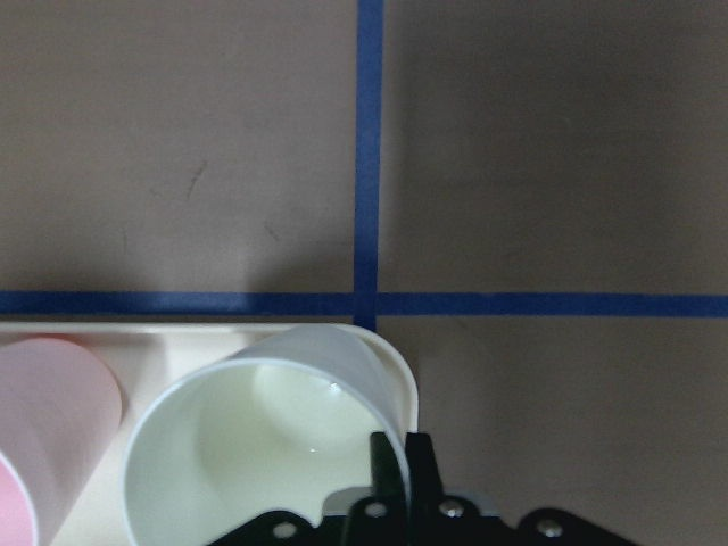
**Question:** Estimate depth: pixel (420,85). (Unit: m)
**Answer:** approximately 0.274 m

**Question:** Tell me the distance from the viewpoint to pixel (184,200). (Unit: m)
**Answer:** approximately 0.280 m

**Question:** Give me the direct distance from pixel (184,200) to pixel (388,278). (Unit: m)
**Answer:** approximately 0.116 m

